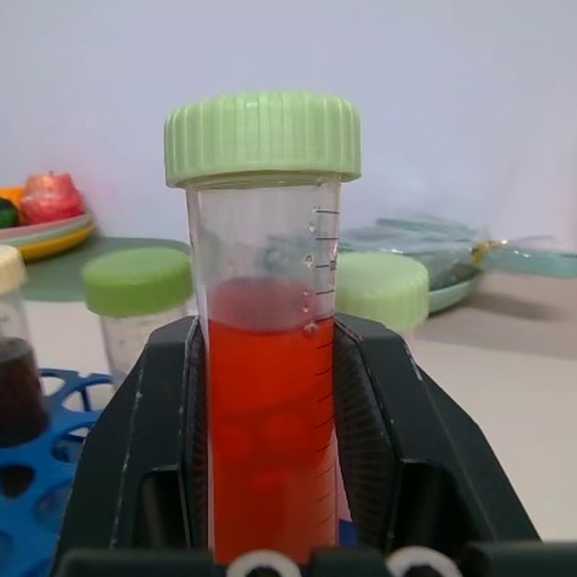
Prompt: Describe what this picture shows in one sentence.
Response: A black gripper holds a clear tube of red liquid with a light green lid above a table, with other capped containers, a blue rack and some plates in the background.

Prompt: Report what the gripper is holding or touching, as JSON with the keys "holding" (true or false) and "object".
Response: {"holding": true, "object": "clear tube of red liquid with a light green lid"}

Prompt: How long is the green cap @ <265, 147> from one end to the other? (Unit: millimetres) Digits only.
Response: 30

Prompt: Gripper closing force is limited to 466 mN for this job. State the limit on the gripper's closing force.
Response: 466 mN

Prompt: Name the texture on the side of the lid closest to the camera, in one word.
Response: Ridged

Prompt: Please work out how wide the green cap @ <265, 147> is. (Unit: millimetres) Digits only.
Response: 11

